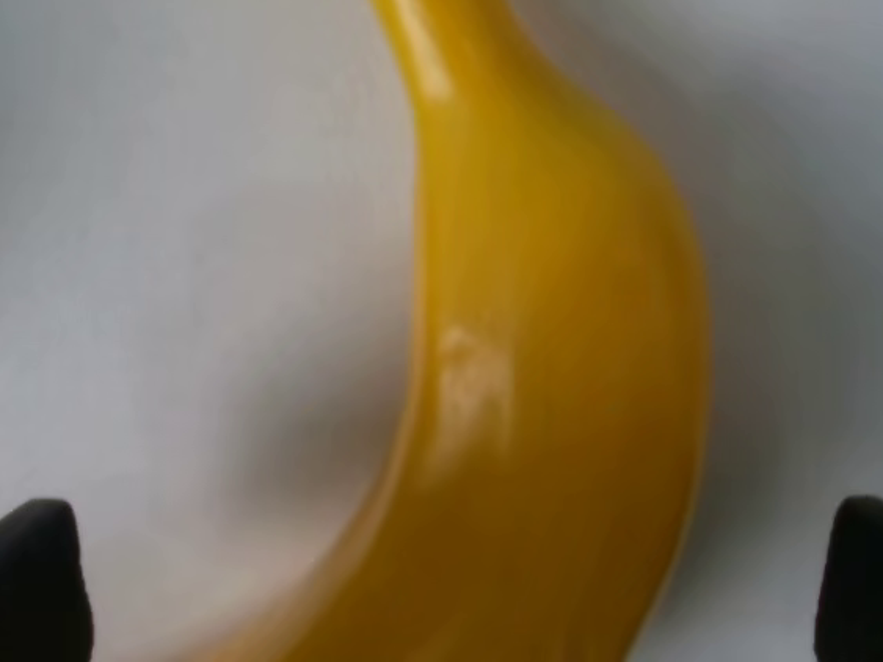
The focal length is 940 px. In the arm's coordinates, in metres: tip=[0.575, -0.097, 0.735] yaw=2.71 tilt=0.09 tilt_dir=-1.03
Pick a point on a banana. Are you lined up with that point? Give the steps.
Banana: at (573, 380)
Spot straight below the gripper: (447, 534)
Error right in the picture: about 0.015 m
Error up in the picture: about 0.021 m
Picture right, in the arm's axes = (cos(yaw), sin(yaw)) = (cos(2.71), sin(2.71)) = (-0.908, 0.418)
Picture up, in the arm's axes = (-sin(yaw), cos(yaw)) = (-0.418, -0.908)
Move = error right * picture right + error up * picture up = 0.015 * (-0.908, 0.418) + 0.021 * (-0.418, -0.908) = (-0.022, -0.013) m
Target = tip + move = (0.575, -0.097) + (-0.022, -0.013) = (0.553, -0.110) m
Length of the move = sqrt((-0.022)^2 + (-0.013)^2) = 0.026 m
Lined up (within 0.02 m)? 0.026 >= 0.02, so no
